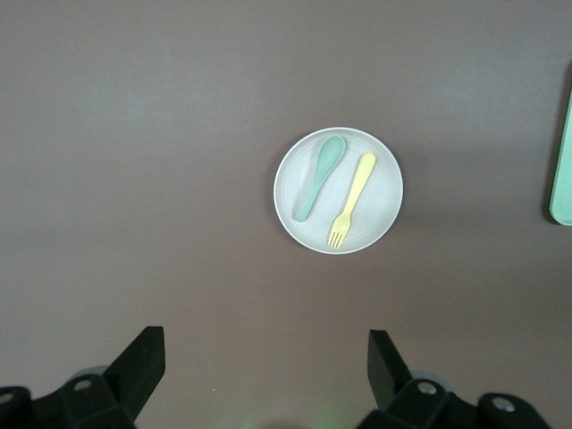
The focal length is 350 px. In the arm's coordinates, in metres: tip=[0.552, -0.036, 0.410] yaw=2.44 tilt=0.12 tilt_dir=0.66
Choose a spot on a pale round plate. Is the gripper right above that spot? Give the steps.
Pale round plate: pixel (376, 210)
Where the gripper would land: (288, 204)
Gap right in the image ≈ 0.142 m
Gap up in the image ≈ -0.013 m
Image right, in the arm's axes = (cos(yaw), sin(yaw)) = (cos(2.44), sin(2.44)) = (-0.764, 0.645)
Image up, in the arm's axes = (-sin(yaw), cos(yaw)) = (-0.645, -0.764)
Move = gap right × image right + gap up × image up = 0.142 × (-0.764, 0.645) + (-0.013) × (-0.645, -0.764) = (-0.100, 0.102) m
Goal = tip + move = (0.552, -0.036) + (-0.100, 0.102) = (0.452, 0.066) m
Length of the move = √((-0.100)² + 0.102²) = 0.143 m
Lined up (within 0.02 m)? 0.143 ≥ 0.02, so no
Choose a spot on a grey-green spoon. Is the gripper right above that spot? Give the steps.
Grey-green spoon: pixel (332, 149)
Where the gripper would land: (288, 204)
Gap right in the image ≈ 0.070 m
Gap up in the image ≈ 0.086 m
Image right, in the arm's axes = (cos(yaw), sin(yaw)) = (cos(2.44), sin(2.44)) = (-0.764, 0.645)
Image up, in the arm's axes = (-sin(yaw), cos(yaw)) = (-0.645, -0.764)
Move = gap right × image right + gap up × image up = 0.070 × (-0.764, 0.645) + 0.086 × (-0.645, -0.764) = (-0.109, -0.021) m
Goal = tip + move = (0.552, -0.036) + (-0.109, -0.021) = (0.443, -0.057) m
Length of the move = √((-0.109)² + (-0.021)²) = 0.111 m
Lined up (within 0.02 m)? 0.111 ≥ 0.02, so no
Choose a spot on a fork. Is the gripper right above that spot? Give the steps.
Fork: pixel (342, 222)
Where the gripper would land: (288, 204)
Gap right in the image ≈ 0.087 m
Gap up in the image ≈ -0.031 m
Image right, in the arm's axes = (cos(yaw), sin(yaw)) = (cos(2.44), sin(2.44)) = (-0.764, 0.645)
Image up, in the arm's axes = (-sin(yaw), cos(yaw)) = (-0.645, -0.764)
Move = gap right × image right + gap up × image up = 0.087 × (-0.764, 0.645) + (-0.031) × (-0.645, -0.764) = (-0.046, 0.080) m
Goal = tip + move = (0.552, -0.036) + (-0.046, 0.080) = (0.506, 0.044) m
Length of the move = √((-0.046)² + 0.080²) = 0.092 m
Lined up (within 0.02 m)? 0.092 ≥ 0.02, so no
